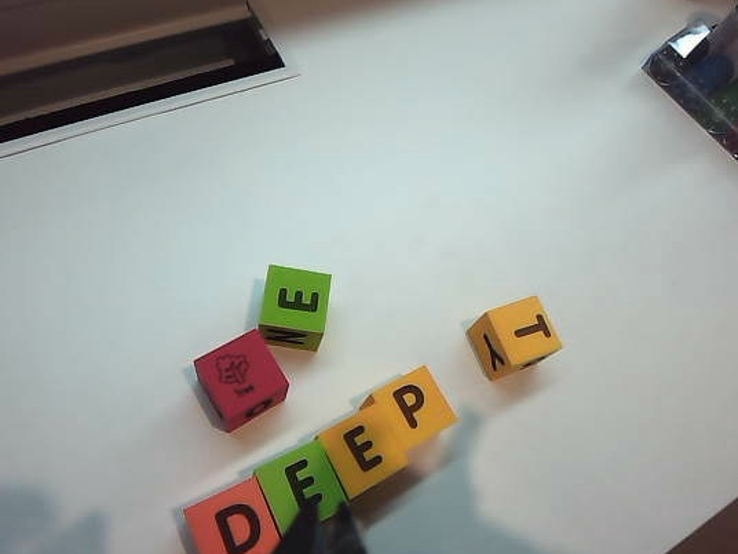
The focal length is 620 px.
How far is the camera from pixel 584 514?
0.516m

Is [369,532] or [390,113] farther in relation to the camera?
[390,113]

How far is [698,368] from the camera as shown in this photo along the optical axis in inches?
23.29

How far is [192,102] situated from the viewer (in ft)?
1.977

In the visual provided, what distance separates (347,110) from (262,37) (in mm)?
119

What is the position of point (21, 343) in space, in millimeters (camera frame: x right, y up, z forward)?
(-265, -51, 488)

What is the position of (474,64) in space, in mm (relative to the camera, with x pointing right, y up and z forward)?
(117, 237, 692)

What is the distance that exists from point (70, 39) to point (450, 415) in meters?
0.491

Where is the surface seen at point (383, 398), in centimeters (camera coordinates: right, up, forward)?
(1.1, -9.2, 47.1)

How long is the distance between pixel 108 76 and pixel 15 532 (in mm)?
399

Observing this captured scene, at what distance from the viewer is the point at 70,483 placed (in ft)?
1.495

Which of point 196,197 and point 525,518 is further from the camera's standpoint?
point 196,197

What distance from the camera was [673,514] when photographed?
20.86 inches

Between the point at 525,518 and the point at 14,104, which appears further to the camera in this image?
the point at 14,104

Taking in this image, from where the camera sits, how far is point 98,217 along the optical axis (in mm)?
540

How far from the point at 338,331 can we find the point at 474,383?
0.127 meters

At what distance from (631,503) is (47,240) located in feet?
1.753

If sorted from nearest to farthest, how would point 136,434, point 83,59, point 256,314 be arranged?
point 136,434
point 256,314
point 83,59

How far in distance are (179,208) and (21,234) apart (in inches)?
4.91

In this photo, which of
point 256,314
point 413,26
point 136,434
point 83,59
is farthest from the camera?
point 413,26

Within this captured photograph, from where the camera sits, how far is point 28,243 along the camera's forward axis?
0.520 meters

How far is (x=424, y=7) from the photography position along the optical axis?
0.712m

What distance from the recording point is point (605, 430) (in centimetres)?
54.9
